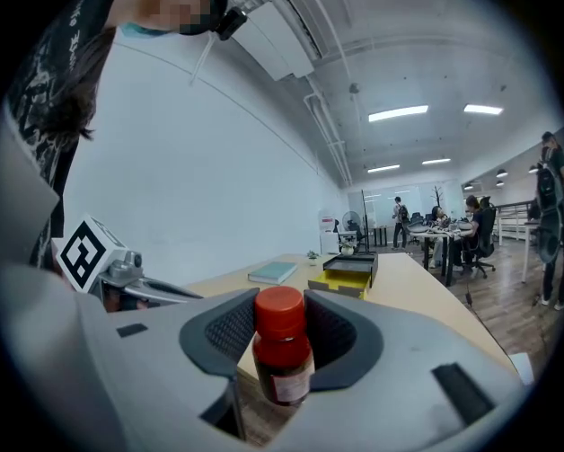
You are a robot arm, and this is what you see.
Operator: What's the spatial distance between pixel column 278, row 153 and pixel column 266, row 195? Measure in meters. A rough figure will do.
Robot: 0.7
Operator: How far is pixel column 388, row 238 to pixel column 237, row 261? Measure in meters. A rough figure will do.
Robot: 5.7
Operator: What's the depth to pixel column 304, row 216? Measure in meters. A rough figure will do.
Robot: 2.0
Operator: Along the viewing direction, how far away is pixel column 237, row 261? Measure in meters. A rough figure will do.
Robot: 0.9
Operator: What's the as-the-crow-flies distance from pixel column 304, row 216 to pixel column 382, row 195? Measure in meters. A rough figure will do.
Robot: 4.6
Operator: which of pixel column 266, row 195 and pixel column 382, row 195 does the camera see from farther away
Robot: pixel column 382, row 195
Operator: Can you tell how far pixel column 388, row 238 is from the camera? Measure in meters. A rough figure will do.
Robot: 4.5
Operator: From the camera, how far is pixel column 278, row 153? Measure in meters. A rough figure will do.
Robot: 1.6
